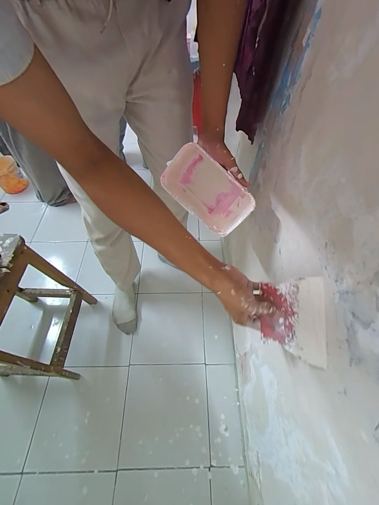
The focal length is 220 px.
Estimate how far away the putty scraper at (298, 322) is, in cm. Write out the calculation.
Endpoints: (318, 276), (318, 368)
Actual span ≈ 14.4 cm
Span in the image = 368 − 276 = 92 px
Depth = focal length × actual span / span in the image = 220 × 14.4 / 92 = 34.4 cm
